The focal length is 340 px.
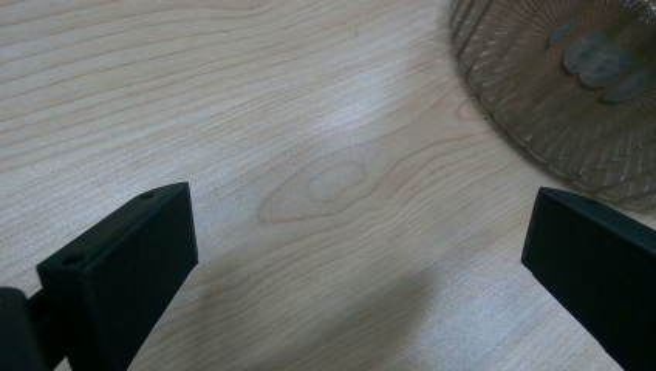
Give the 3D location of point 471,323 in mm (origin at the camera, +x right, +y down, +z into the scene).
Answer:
(48, 47, 113)

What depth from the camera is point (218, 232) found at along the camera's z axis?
113 mm

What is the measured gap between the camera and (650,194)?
0.417ft

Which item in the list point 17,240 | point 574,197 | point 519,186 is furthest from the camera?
point 519,186

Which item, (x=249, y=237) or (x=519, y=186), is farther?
(x=519, y=186)

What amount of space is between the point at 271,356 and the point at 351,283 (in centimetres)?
3.3

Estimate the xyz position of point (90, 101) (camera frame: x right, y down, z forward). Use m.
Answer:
(-0.089, -0.032, 0.125)

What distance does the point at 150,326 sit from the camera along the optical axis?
68 mm

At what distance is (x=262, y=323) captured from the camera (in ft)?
0.340

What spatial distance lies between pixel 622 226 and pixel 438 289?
6.1 centimetres

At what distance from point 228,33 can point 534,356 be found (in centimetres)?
17.3

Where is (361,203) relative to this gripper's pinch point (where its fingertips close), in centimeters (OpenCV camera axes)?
(0.3, -0.1, 1.2)

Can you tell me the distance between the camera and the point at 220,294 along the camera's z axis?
0.345 feet

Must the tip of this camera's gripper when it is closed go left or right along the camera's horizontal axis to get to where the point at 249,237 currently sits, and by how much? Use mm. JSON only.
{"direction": "left", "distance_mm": 36}

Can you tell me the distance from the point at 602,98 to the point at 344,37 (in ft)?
0.344

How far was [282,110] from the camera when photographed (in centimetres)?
13.6

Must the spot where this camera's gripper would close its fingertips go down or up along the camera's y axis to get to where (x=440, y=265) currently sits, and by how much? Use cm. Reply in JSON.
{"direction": "down", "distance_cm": 2.1}

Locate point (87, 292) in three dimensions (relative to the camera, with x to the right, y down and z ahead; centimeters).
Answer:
(-3.8, 1.7, 5.2)

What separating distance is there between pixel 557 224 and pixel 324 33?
0.414ft

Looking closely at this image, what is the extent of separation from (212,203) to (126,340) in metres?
0.060

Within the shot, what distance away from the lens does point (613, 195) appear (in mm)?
136

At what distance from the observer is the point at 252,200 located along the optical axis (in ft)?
0.391

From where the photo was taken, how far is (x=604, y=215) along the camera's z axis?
0.230 ft

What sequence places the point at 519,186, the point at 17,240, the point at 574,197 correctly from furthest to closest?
the point at 519,186 → the point at 17,240 → the point at 574,197

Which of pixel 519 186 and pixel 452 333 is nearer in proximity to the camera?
pixel 452 333

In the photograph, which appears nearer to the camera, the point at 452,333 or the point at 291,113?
the point at 452,333

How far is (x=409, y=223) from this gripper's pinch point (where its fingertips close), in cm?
2.4
